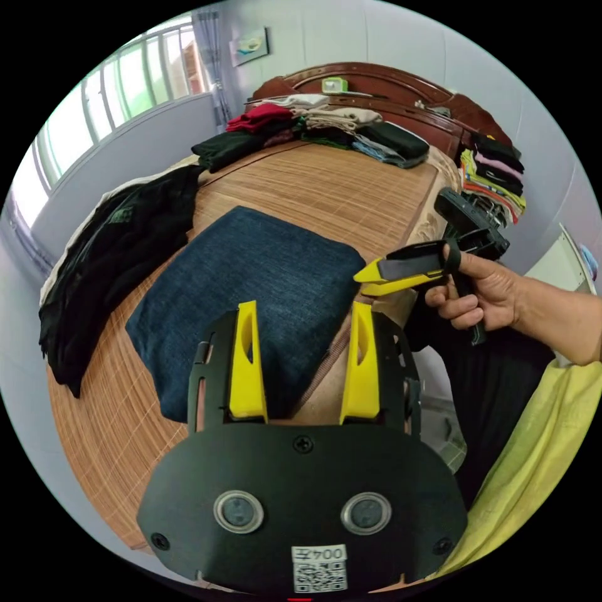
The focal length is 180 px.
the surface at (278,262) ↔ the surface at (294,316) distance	12.1 cm.
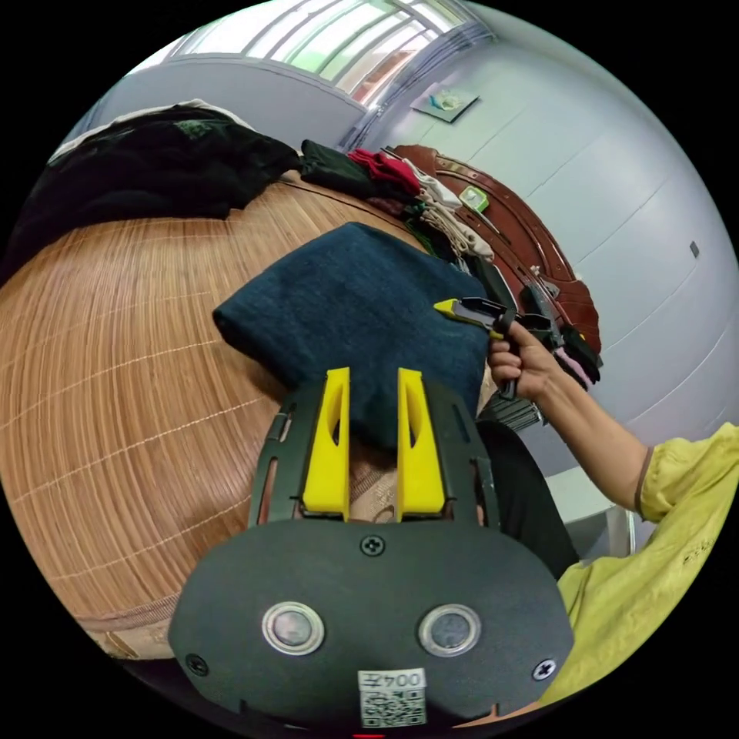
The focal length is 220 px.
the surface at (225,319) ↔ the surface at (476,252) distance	135.9 cm.
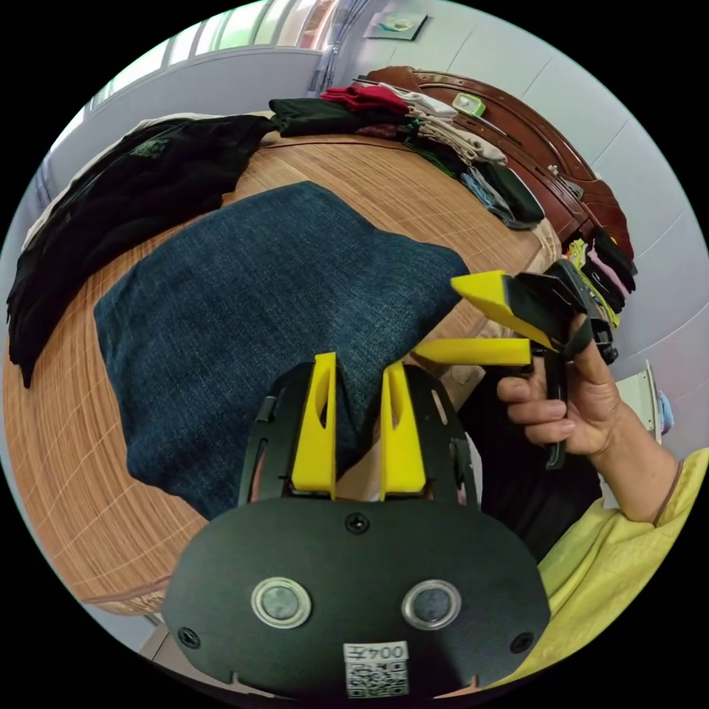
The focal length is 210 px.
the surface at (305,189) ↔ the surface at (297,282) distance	20.3 cm.
